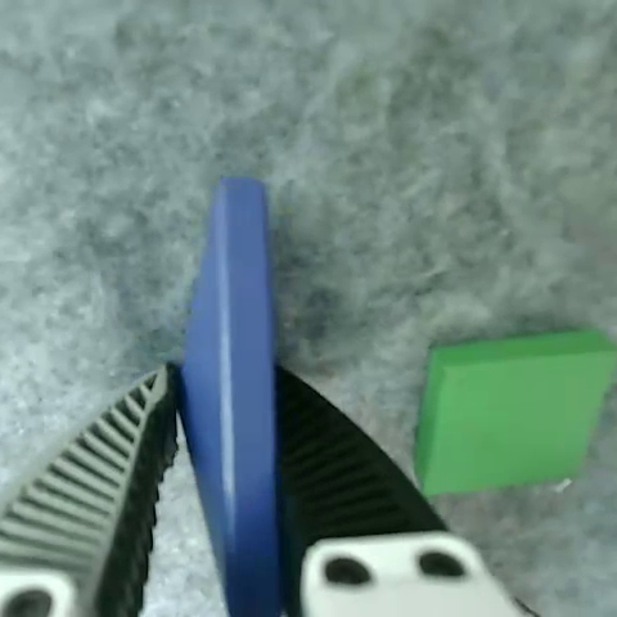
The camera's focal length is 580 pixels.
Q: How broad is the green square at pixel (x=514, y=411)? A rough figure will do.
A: 4 cm
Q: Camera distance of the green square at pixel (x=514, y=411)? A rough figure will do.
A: 12 cm
